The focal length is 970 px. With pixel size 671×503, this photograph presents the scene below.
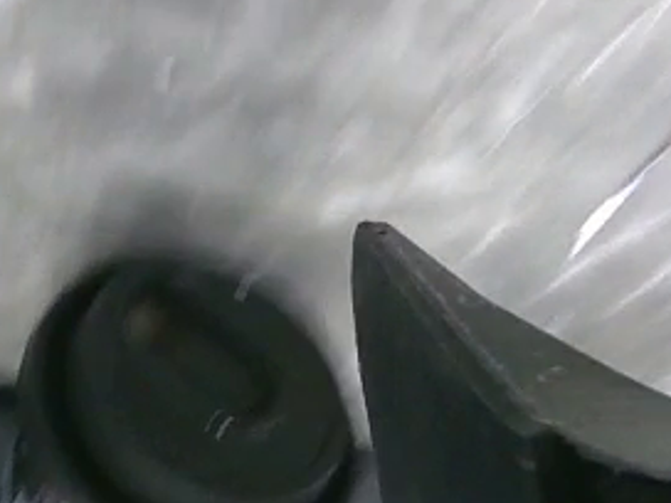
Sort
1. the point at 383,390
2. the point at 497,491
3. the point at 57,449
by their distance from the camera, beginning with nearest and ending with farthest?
the point at 497,491
the point at 383,390
the point at 57,449

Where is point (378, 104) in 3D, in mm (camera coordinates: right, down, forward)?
(11, -39, 256)

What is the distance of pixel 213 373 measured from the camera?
0.789 ft

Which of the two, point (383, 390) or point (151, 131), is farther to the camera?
point (151, 131)

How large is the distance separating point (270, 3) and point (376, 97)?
0.043 m

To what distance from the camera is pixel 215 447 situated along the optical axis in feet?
0.758

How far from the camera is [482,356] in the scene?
95 mm

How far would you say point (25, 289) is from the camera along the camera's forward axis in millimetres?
270

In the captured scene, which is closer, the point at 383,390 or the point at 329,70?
the point at 383,390

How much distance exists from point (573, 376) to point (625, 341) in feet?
0.912

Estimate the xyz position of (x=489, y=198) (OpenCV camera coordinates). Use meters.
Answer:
(0.044, -0.016, 0.291)

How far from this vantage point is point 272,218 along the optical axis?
27.5 centimetres

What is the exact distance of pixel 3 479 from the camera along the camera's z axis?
0.305 m

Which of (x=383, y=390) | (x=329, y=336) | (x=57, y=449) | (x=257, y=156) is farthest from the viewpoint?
(x=329, y=336)

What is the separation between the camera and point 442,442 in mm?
100

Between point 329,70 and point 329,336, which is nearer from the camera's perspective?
point 329,70

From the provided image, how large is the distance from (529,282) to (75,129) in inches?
6.20

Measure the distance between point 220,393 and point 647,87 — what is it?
14.4 centimetres

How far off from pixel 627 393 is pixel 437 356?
1.9 cm

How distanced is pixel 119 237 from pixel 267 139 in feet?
0.166

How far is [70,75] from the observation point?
8.85 inches

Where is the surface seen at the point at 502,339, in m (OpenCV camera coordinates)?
(0.016, 0.008, 0.101)

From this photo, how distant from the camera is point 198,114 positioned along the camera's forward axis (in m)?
0.243
